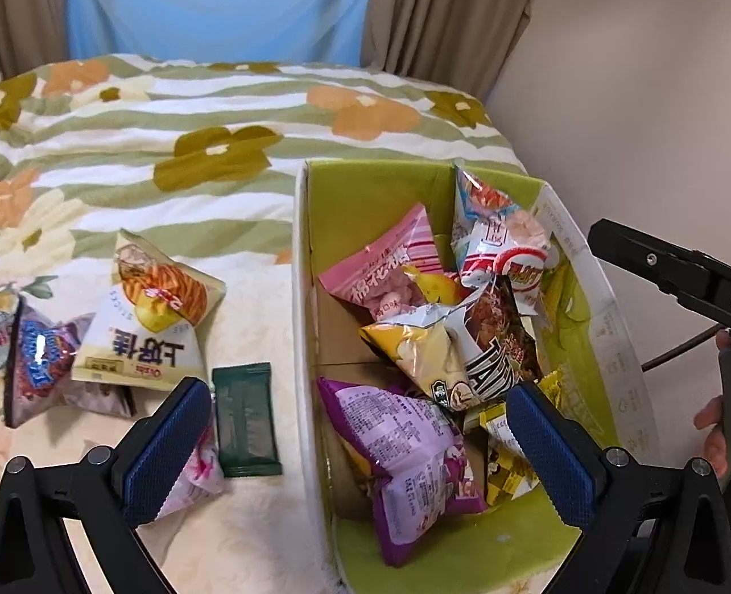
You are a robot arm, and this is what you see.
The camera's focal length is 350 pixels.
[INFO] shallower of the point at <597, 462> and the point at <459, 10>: the point at <597, 462>
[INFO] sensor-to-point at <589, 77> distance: 0.704m
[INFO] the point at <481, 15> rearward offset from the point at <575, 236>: 0.644m
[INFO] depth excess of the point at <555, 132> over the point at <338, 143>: 0.127m
